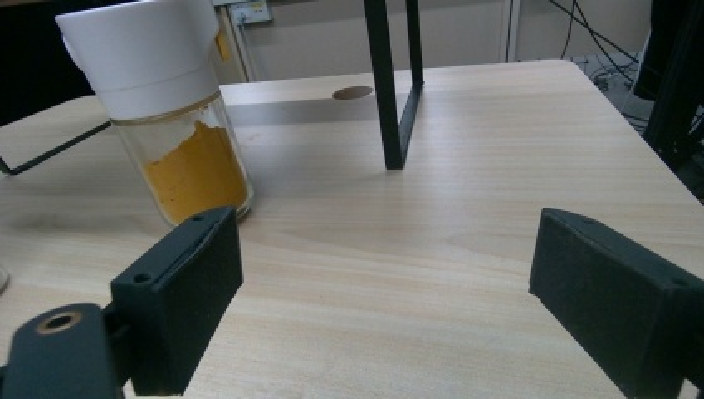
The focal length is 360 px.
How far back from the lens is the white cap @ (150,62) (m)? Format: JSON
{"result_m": 0.207}

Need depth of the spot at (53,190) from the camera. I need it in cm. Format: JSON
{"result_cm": 37.6}

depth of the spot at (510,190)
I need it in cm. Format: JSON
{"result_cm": 26.9}

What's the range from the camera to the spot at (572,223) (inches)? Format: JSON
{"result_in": 3.3}

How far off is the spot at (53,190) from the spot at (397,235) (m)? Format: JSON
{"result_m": 0.370}

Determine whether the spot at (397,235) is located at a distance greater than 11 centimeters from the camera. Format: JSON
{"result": true}

